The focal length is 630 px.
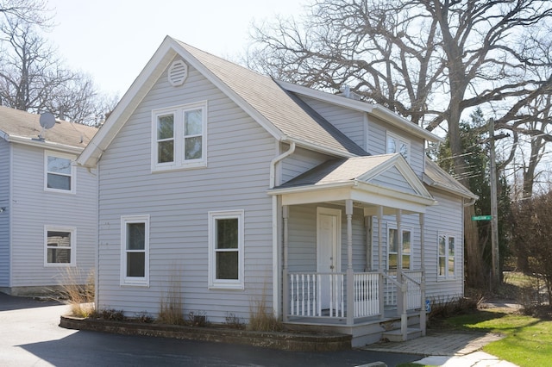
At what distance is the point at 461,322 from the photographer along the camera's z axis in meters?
17.1

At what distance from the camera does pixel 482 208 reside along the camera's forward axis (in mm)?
30047

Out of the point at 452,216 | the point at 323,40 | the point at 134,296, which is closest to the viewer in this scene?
the point at 134,296

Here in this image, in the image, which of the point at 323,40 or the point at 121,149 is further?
the point at 323,40

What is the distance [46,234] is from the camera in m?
24.0

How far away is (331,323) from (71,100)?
36186 millimetres

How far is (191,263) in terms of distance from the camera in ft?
48.5

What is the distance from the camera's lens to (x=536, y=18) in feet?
97.7

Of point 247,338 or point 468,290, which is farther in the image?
point 468,290

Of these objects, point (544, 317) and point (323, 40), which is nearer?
point (544, 317)

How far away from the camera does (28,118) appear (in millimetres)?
26547

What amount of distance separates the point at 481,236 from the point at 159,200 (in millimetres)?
19135

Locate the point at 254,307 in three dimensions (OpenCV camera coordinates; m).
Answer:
(-0.47, 2.65, 13.53)

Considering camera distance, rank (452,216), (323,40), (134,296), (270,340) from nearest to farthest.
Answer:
(270,340) < (134,296) < (452,216) < (323,40)

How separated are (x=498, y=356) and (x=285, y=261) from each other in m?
4.50

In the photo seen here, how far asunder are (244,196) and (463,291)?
12.7 metres

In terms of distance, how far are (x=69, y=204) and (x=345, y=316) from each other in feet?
49.5

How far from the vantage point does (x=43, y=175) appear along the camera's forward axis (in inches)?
949

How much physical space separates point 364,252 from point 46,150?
1385 cm

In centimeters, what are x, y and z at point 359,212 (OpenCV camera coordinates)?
(218, 76, 1658)

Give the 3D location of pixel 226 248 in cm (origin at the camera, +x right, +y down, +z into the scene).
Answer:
(-112, 147, 1430)

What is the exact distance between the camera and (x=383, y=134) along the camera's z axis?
18391mm

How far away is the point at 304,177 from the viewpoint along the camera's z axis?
1384cm
